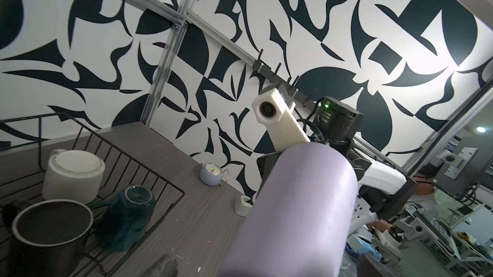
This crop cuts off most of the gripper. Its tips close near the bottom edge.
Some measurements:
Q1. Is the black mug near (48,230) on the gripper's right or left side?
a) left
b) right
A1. a

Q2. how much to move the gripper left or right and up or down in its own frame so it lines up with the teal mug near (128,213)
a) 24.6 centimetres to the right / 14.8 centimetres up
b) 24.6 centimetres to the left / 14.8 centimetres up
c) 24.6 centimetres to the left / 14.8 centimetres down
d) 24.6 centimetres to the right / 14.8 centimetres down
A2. c

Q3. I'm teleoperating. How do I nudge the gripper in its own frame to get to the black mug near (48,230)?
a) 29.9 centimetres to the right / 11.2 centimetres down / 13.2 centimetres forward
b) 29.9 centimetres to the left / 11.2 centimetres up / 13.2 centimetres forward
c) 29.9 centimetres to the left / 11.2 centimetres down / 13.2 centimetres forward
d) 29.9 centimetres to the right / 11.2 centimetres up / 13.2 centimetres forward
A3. c

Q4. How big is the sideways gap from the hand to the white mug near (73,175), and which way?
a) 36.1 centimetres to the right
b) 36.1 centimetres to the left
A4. b

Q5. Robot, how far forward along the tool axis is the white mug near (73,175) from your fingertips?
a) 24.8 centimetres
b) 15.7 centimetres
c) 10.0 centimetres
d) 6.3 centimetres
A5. a

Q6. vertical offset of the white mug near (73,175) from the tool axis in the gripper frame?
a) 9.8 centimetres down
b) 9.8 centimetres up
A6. a

